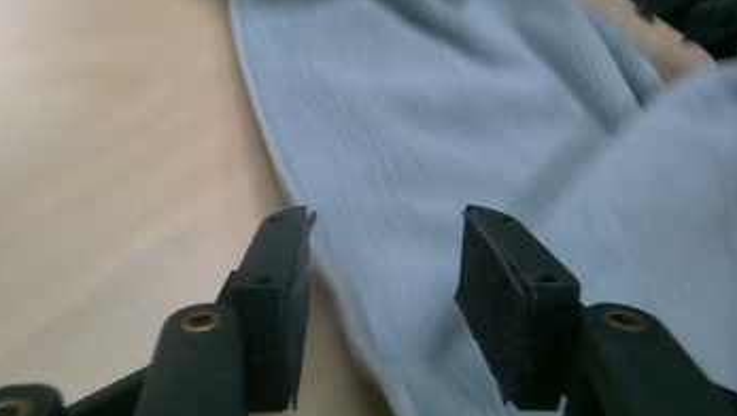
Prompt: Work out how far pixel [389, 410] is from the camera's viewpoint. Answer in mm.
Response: about 120mm

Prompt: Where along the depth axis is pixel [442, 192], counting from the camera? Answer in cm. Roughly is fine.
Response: about 18cm

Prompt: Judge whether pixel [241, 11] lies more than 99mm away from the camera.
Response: yes

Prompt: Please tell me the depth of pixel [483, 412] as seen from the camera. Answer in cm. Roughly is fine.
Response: about 11cm

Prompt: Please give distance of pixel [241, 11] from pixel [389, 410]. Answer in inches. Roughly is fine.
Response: about 7in

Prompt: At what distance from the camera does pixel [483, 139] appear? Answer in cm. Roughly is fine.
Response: about 22cm

